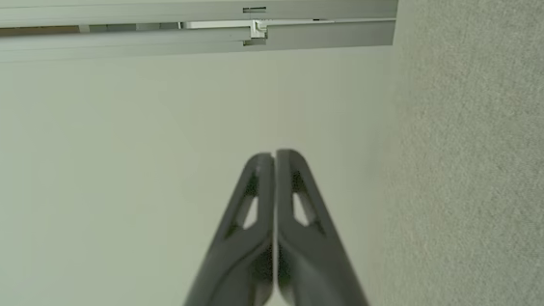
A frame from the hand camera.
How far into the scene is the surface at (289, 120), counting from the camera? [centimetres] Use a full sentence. Looking through the camera, the surface at (289, 120) is about 82.0 centimetres away.
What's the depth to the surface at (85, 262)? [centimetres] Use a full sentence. The surface at (85, 262) is at a depth of 98.8 centimetres.
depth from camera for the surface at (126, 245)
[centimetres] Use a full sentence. The surface at (126, 245) appears at a camera distance of 96.9 centimetres.
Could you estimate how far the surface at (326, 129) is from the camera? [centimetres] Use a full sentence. The z-distance from the camera to the surface at (326, 129) is 83.6 centimetres.
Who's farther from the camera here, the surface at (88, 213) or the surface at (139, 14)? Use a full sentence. Between the surface at (88, 213) and the surface at (139, 14), the greater distance from the camera belongs to the surface at (88, 213).
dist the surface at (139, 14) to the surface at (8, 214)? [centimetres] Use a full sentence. As the crow flies, the surface at (139, 14) to the surface at (8, 214) is 49.4 centimetres.
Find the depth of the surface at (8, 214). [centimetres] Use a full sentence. The camera sees the surface at (8, 214) at a depth of 90.4 centimetres.
